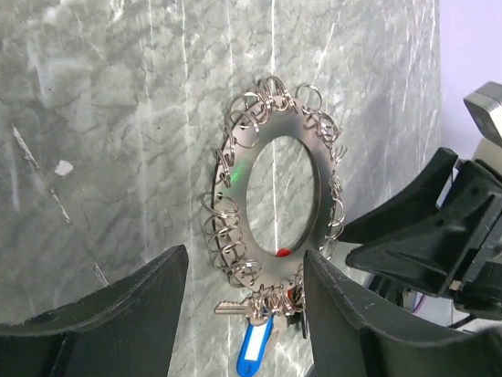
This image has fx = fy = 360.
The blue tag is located 12.5 centimetres from the end effector's fingertips.
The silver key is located 9.2 centimetres from the end effector's fingertips.
